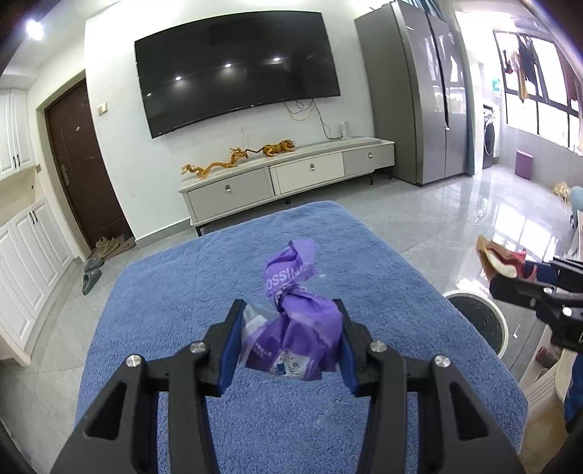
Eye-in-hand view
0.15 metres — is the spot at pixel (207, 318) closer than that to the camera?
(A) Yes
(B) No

B

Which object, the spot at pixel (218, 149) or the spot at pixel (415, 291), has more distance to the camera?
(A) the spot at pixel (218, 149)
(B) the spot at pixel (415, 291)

A

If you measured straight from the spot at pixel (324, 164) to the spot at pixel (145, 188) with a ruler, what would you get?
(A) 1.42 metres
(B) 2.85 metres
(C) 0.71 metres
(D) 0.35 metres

A

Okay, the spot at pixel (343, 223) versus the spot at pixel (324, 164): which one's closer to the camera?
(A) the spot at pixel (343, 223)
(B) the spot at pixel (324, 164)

A

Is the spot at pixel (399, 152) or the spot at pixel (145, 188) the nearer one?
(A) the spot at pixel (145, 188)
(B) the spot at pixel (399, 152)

A

